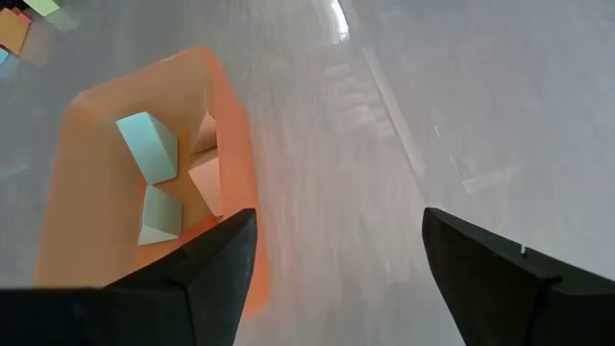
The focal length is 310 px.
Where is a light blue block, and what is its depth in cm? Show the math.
Pixel: (150, 138)
Opposite edges: (137, 113), (171, 178)
Size in the image = sqrt((171 - 137)^2 + (178 - 113)^2) = 73 px
Actual size: about 5.8 cm
Distance = focal length * actual size / size in the image = 310 * 5.8 / 73 = 24.6 cm
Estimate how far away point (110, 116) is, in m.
0.252
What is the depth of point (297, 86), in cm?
27.1
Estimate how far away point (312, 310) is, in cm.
19.8
